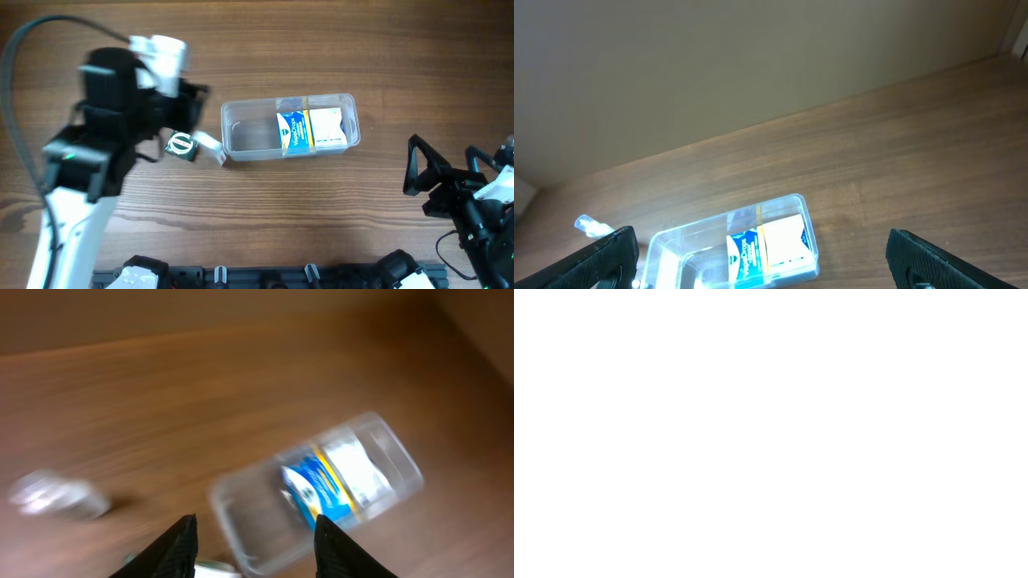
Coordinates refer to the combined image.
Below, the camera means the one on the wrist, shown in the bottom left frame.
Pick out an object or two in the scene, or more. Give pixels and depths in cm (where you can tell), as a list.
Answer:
- small clear bottle (55, 496)
- container (241, 511): 42.4 cm

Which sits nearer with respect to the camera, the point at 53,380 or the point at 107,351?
the point at 53,380

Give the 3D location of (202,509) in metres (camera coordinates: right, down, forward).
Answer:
(-0.088, 0.120, 0.414)

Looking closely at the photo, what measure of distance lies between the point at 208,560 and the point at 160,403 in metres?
0.282

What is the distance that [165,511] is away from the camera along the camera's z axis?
403 millimetres

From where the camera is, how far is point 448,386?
0.649 meters

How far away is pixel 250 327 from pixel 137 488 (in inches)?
16.79

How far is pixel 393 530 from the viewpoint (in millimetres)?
457

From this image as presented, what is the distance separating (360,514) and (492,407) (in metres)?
0.489

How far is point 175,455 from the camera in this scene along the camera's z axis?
444 millimetres

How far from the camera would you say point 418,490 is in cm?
50.2

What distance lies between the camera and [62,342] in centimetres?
48.3

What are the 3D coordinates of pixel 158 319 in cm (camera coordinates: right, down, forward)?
(-19.9, -22.9, 52.6)

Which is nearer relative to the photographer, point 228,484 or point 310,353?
point 228,484

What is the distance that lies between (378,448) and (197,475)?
35.8 centimetres

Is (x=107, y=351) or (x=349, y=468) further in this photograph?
(x=107, y=351)

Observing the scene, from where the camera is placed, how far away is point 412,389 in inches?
24.41

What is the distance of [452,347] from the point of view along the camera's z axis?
720mm
